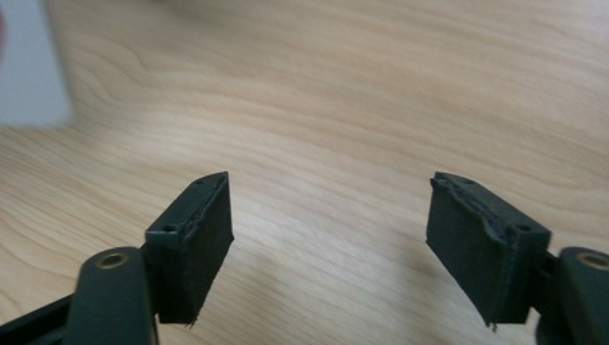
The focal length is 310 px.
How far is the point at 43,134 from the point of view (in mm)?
163

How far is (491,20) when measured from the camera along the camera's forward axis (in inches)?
6.66

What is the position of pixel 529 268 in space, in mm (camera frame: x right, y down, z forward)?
(47, 20, 65)

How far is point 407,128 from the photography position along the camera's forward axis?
142 mm

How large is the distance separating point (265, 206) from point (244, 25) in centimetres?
11.9

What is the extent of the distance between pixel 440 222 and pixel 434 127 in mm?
65

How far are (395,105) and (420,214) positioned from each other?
5.5cm

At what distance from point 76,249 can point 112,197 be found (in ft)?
0.082

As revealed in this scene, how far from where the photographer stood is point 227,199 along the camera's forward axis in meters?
0.092

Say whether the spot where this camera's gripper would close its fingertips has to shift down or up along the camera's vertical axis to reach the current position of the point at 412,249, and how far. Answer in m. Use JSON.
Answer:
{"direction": "down", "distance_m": 0.022}

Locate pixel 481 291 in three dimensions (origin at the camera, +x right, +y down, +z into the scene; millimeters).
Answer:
(42, 28, 73)

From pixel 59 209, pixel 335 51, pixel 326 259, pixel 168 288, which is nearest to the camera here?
pixel 168 288

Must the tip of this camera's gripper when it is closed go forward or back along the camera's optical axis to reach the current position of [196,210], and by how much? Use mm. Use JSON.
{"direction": "back", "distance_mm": 40}

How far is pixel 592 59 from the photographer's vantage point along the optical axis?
5.91 inches

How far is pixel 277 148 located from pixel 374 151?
43mm

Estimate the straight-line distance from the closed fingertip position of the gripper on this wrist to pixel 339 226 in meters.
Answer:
0.020

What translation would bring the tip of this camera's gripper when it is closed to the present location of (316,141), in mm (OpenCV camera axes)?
(-3, -21, 31)

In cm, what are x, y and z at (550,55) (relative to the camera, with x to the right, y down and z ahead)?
(12.3, -5.8, 15.4)

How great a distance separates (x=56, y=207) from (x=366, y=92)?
15.5 cm

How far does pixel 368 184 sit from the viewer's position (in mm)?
131

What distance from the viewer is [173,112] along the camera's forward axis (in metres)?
0.161

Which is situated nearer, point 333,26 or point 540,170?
point 540,170

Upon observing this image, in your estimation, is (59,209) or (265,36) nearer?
(59,209)

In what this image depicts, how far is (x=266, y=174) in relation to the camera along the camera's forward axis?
5.44 inches

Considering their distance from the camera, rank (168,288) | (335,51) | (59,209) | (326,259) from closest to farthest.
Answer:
(168,288)
(326,259)
(59,209)
(335,51)

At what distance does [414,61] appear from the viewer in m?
0.160
